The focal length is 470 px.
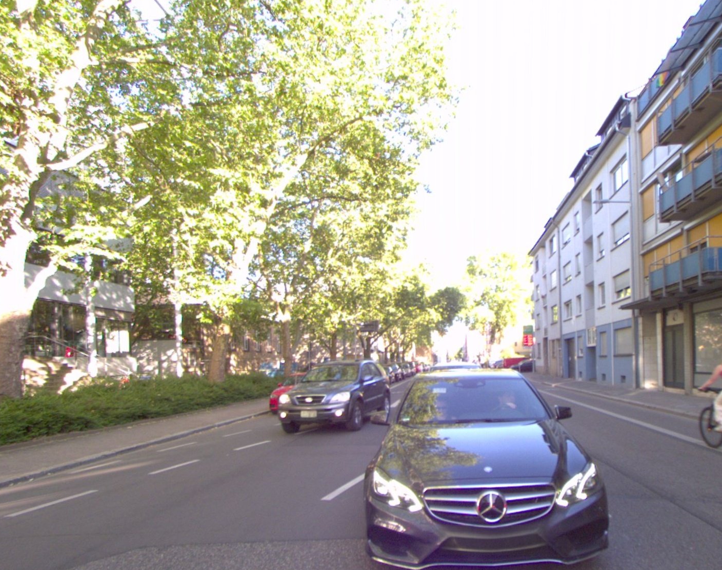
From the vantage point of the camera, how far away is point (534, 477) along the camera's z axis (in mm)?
2992

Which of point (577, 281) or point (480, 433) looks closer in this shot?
point (480, 433)

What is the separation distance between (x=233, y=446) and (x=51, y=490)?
348 centimetres

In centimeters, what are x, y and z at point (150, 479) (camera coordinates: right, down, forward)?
(-328, 317, 783)

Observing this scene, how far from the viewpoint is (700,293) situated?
13.6 m

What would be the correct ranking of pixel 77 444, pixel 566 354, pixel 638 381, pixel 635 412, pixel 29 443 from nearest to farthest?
pixel 29 443, pixel 77 444, pixel 635 412, pixel 638 381, pixel 566 354

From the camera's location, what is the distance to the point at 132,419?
541 inches

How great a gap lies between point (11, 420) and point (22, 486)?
3208 millimetres

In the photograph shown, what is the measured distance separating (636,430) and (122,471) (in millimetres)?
10530

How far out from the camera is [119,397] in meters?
14.2

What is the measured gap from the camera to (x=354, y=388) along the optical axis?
11.3 m

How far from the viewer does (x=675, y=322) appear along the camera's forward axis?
16.3 meters

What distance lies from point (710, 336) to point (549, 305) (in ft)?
80.7

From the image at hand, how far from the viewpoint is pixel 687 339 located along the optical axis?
1498 centimetres

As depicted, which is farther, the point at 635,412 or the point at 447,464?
the point at 635,412

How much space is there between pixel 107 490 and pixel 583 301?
28009 mm

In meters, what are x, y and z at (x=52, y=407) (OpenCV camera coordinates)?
(-6.79, 2.90, 11.75)

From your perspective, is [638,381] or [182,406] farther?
[638,381]

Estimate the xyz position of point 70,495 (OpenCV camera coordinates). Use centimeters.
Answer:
(-406, 308, 719)

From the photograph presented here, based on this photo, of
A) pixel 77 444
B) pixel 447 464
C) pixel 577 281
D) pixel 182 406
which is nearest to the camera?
pixel 447 464

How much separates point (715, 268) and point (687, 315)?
4.32 m

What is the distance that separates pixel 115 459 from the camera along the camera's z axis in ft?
32.4

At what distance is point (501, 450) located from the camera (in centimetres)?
357
